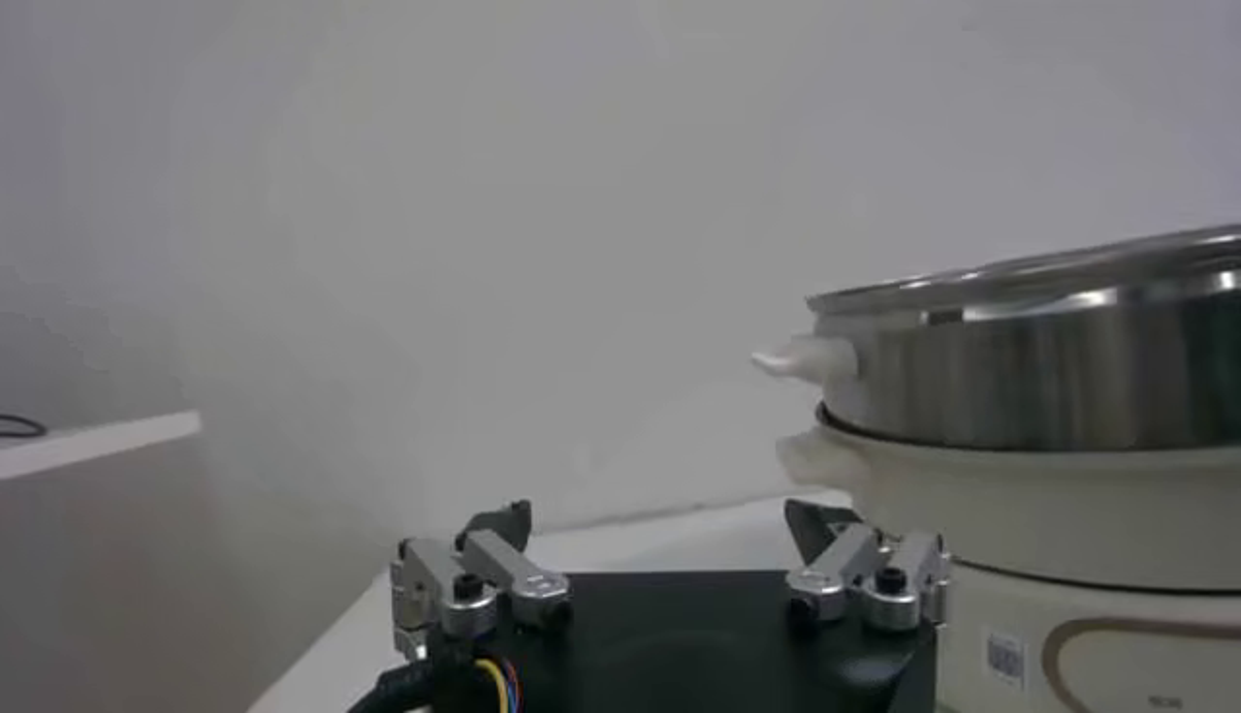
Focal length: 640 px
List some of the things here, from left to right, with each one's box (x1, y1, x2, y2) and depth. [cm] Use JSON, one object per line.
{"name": "white electric cooking pot", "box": [754, 227, 1241, 591], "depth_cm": 24.0}
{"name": "stainless steel steamer pot", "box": [754, 225, 1241, 451], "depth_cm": 22.9}

